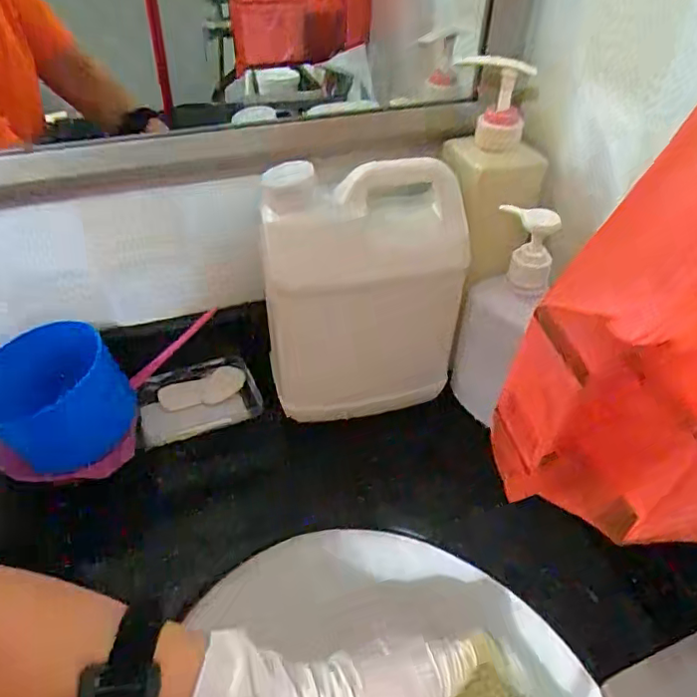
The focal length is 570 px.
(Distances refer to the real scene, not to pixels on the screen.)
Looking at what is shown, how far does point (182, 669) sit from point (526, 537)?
33.8cm

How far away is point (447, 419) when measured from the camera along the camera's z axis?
54.1 cm

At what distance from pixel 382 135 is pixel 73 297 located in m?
0.299

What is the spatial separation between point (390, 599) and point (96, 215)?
1.324ft

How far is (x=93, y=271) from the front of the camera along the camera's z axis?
48.5 cm

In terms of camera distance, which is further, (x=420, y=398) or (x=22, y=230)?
(x=420, y=398)

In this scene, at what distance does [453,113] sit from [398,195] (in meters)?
0.099

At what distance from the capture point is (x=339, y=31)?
67.2cm

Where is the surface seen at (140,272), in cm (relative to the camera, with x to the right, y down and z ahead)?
(-18.7, -6.9, 51.1)

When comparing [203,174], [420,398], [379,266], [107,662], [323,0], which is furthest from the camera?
[323,0]

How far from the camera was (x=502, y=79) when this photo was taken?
0.412 metres

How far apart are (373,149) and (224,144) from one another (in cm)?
11.9

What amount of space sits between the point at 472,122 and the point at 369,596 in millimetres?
407

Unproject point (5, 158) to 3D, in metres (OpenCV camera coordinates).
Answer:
(-0.234, -0.129, 0.386)

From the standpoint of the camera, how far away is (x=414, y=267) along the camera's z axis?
41.7 centimetres

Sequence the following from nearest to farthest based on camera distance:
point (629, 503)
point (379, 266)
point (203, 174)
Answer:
1. point (629, 503)
2. point (379, 266)
3. point (203, 174)

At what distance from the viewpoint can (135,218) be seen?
1.540ft

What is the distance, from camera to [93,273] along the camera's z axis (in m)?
0.487

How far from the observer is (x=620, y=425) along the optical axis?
0.197 meters

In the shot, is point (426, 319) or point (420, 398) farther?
point (420, 398)

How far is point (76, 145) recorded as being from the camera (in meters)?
0.397

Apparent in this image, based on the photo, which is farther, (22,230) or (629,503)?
(22,230)

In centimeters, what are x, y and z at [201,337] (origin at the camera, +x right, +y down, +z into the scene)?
(-13.6, -1.1, 52.2)
